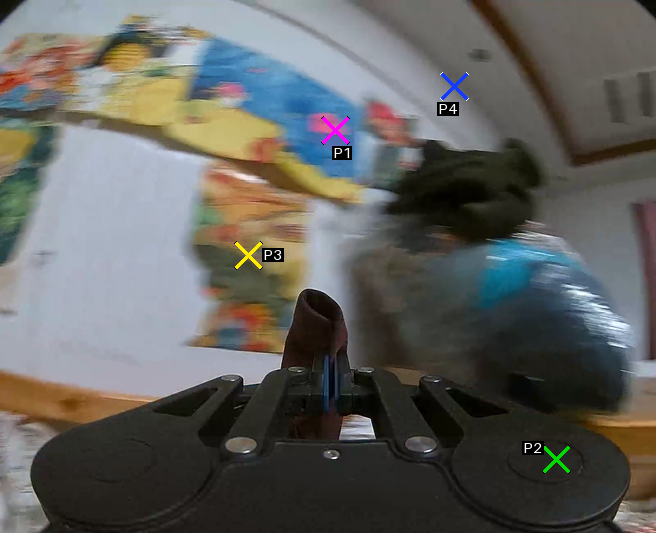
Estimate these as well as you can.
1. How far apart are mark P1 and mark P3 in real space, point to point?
17.3 inches
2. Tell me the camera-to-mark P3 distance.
23.5 inches
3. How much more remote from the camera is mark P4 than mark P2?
52.8 inches
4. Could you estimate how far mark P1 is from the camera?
30.2 inches
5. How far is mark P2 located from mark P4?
74.3 inches
